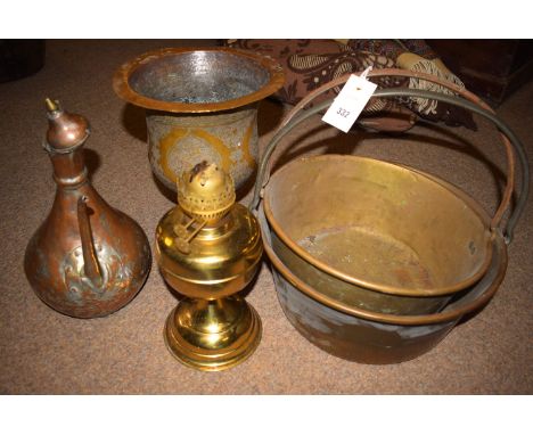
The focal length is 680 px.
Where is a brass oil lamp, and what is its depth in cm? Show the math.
Location: (208, 271)
Opposite edges: (204, 162), (215, 369)
Span in pixels = √((215 − 204)² + (369 − 162)²) = 207 px
Real span ≈ 25.3 cm
Depth = focal length × real span ÷ span in pixels = 680 × 25.3 ÷ 207 = 83.1 cm
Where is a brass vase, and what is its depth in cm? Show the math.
Location: (83, 235)
Opposite edges: (56, 103), (97, 314)
Span in pixels = √((97 − 56)² + (314 − 103)²) = 215 px
Real span ≈ 27.7 cm
Depth = focal length × real span ÷ span in pixels = 680 × 27.7 ÷ 215 = 87.6 cm
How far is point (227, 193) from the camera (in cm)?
78.8
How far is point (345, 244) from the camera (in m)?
1.088
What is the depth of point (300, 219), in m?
1.073
